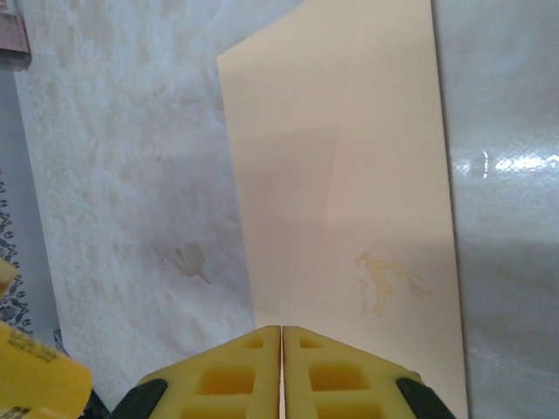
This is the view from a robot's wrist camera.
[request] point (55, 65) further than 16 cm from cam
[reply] yes
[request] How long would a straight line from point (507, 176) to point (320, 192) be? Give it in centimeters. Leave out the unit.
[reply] 6.7
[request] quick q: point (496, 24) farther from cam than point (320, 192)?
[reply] no
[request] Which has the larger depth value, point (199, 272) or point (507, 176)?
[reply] point (199, 272)
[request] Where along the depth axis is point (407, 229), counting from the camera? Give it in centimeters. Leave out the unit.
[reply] 12.0
